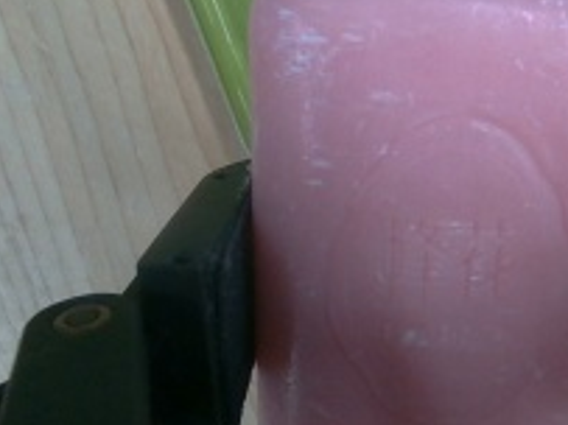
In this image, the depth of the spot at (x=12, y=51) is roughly 7.0 in.
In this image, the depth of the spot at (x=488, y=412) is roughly 3.0 in.
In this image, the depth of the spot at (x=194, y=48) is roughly 7.0 in.
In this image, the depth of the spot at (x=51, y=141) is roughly 7.1 in.
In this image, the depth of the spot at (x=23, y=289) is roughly 7.4 in.
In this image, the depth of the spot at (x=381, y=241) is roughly 2.8 in.
